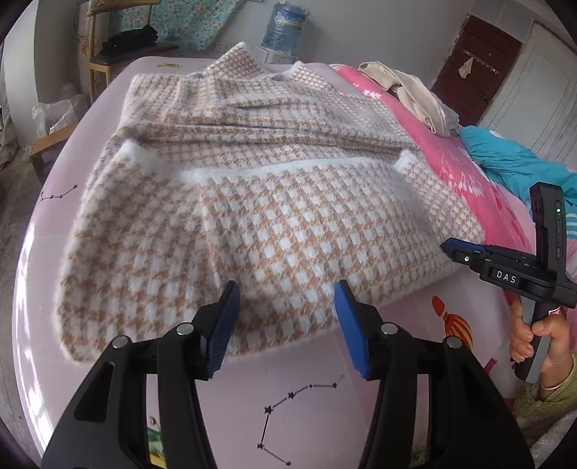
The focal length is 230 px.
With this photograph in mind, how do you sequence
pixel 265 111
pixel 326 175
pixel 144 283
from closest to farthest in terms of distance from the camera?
pixel 144 283 → pixel 326 175 → pixel 265 111

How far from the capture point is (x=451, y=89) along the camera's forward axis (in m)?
1.812

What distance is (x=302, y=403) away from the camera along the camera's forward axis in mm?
115

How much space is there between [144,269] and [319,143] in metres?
0.218

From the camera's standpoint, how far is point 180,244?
0.137 metres

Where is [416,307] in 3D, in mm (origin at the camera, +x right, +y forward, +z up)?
(120, 183, -69)

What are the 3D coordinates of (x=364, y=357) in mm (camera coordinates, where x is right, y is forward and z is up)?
(27, 70, -44)

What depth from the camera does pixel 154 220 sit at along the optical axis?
5.48 inches

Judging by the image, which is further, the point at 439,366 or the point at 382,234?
the point at 382,234

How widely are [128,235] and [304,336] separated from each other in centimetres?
13.1

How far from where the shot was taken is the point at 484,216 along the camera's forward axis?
302mm

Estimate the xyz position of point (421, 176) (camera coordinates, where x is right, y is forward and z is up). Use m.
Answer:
(0.183, 0.270, 0.078)

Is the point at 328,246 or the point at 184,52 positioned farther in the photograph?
the point at 184,52

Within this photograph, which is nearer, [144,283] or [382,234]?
[144,283]

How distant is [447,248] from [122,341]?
0.889 feet

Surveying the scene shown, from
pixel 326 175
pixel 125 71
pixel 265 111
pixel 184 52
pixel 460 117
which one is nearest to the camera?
pixel 326 175

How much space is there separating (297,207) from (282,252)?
36 mm

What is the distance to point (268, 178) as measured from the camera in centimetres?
17.6

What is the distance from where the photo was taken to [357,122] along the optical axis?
0.989 ft

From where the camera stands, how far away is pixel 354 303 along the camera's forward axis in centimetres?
9.9

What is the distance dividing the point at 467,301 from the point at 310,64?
67.1 centimetres

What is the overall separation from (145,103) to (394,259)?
1.017ft

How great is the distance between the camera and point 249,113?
0.229 m
